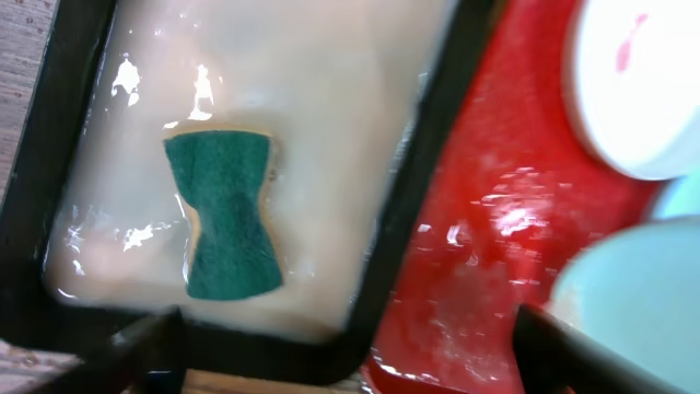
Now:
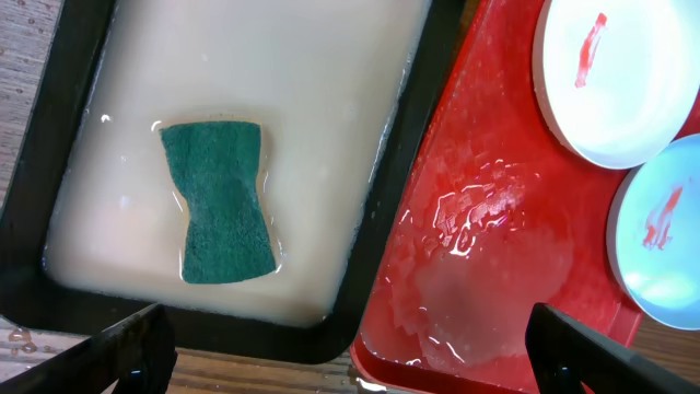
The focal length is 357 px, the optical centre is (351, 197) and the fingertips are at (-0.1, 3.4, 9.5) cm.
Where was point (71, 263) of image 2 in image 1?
[72, 278]
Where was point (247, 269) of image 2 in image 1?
[253, 286]
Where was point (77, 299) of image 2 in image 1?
[75, 316]
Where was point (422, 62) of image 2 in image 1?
[446, 65]
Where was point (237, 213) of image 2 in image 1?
[242, 227]
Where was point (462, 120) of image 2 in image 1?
[485, 127]
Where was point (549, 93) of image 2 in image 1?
[582, 98]
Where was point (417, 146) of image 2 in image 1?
[436, 156]
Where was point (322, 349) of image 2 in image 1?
[332, 369]
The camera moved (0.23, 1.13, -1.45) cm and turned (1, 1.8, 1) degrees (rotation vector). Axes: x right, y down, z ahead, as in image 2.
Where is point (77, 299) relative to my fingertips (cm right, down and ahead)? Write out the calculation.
Match in image 1: (75, 316)
Lens distortion: small
With the camera's turn undone = (75, 316) rotated by (-1, -1.8, -1) degrees = (57, 331)
Shift in y = 331 - 299 = 32 px
Pixels from centre = 331 - 197 = 134 px
Depth = (focal length × move down - pixels from centre × move ahead) / shift = (357 × 1.13 - 134 × (-1.45)) / 32 = (403.41 - (-194.3)) / 32 = 597.71 / 32 = 18.7 cm
Right of the camera ≈ -14.6 cm
Down from the camera ≈ 5.4 cm
Offset = (right, down, depth) - fingertips = (-14.6, 5.4, 18.7) - (-0.1, 3.4, 9.5) = (-14.5, 2.0, 9.2) cm
Is that point where the fingertips would close? no
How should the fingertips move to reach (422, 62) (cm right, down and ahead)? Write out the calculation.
Match in image 1: (446, 65)
Lens distortion: small, but the parallax is too slight for a reliable depth
Depth ≈ 24.2 cm
Right of the camera = (x - centre x) × depth / focal length = (422 - 351) × 24.2 / 357 = 4.8 cm
Down from the camera = (y - centre y) × depth / focal length = (62 - 197) × 24.2 / 357 = -9.2 cm
Offset = (right, down, depth) - fingertips = (4.8, -9.2, 24.2) - (-0.1, 3.4, 9.5) = (4.9, -12.6, 14.7) cm
Is that point where the fingertips would close? no
